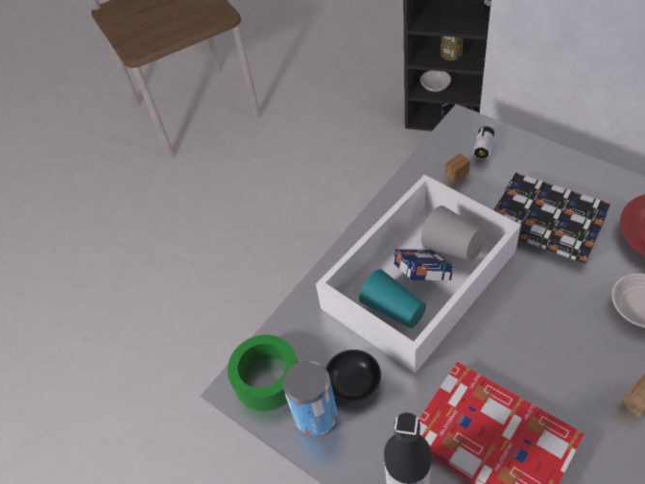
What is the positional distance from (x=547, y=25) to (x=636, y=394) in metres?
0.759

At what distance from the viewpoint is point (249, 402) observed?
3.344ft

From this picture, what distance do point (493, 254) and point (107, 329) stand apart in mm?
1466

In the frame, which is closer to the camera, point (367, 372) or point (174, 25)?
point (367, 372)

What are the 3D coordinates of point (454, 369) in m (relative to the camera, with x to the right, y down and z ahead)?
(0.203, 0.196, 1.011)

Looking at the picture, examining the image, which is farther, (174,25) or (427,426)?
(174,25)

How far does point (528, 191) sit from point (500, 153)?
140 mm

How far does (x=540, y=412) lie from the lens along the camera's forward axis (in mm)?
954

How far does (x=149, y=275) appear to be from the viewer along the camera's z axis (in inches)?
89.01

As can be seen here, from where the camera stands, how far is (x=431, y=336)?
3.331ft

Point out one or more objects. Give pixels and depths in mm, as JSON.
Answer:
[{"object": "cup", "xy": [452, 234], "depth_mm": 1092}]

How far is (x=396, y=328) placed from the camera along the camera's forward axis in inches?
43.03

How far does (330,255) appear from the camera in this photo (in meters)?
1.204

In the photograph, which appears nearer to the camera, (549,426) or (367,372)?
(549,426)

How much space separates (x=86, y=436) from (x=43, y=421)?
0.152 meters

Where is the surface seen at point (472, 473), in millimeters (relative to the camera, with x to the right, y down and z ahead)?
(209, 322, 912)

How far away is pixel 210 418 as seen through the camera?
6.292 feet

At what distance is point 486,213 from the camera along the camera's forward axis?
1133mm
